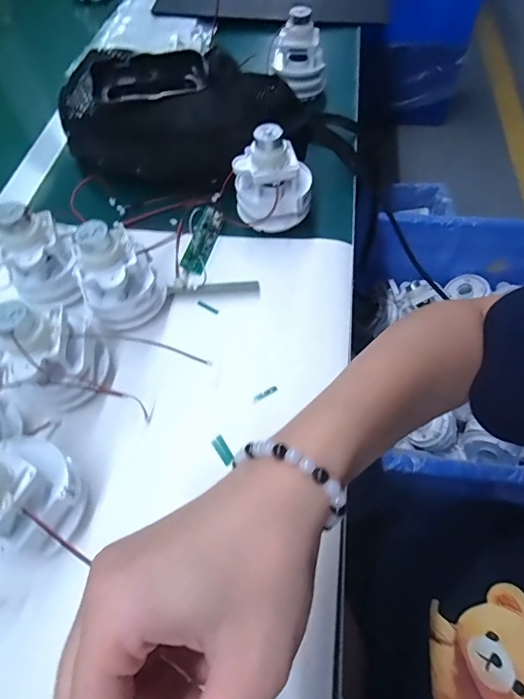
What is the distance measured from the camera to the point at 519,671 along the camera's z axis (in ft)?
0.87

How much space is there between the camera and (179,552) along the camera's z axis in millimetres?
125

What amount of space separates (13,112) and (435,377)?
133.7cm

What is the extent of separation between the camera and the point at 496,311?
246mm

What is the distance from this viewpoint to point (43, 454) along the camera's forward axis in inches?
10.46

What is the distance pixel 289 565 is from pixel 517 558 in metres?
0.22

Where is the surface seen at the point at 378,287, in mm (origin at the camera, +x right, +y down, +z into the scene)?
(203, -109, 733)

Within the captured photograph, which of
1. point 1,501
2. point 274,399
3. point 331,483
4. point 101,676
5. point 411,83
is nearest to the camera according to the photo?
point 101,676

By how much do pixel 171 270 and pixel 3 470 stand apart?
206 millimetres

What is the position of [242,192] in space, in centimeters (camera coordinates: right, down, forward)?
(-1.8, -14.6, 39.1)

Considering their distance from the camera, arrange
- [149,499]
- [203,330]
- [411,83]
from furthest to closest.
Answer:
[411,83] > [203,330] > [149,499]

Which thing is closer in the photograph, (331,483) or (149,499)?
(331,483)

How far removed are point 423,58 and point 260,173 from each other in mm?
1582

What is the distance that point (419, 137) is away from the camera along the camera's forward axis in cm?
178.6

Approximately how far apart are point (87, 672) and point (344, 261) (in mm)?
346

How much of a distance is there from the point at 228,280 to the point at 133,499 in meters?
0.20

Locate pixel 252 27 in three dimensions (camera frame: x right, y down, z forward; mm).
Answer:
(-15, -489, 639)

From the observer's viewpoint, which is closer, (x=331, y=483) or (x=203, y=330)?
(x=331, y=483)

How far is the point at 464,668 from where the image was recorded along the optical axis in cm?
28.0

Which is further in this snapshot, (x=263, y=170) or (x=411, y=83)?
(x=411, y=83)

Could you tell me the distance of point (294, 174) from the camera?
14.48 inches

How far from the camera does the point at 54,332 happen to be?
28.7cm

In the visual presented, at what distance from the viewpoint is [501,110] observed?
173.6 cm
